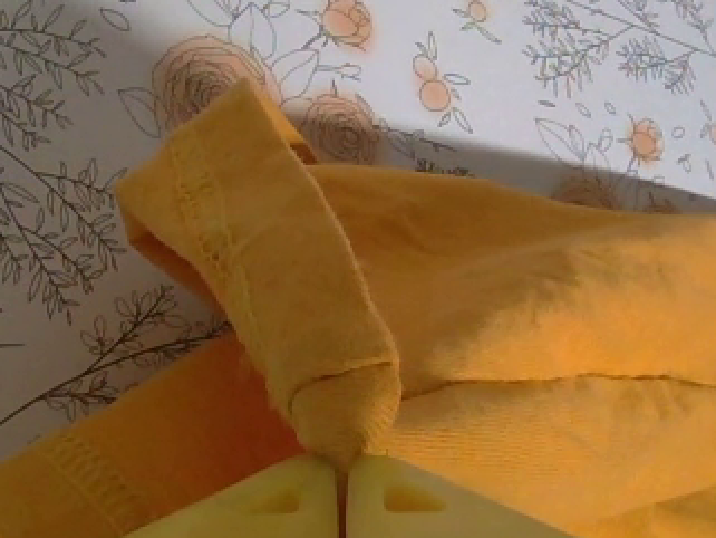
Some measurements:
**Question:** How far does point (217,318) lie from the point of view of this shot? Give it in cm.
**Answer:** 23.4 cm

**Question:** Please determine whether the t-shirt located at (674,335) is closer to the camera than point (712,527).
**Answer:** Yes

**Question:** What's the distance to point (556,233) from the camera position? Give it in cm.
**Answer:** 26.3 cm

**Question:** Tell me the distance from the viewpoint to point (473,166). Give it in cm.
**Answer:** 29.3 cm

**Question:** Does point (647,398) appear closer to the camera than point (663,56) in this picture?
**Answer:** Yes

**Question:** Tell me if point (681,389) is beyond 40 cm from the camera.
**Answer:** No

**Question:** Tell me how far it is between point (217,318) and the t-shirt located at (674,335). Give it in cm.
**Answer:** 13.1 cm

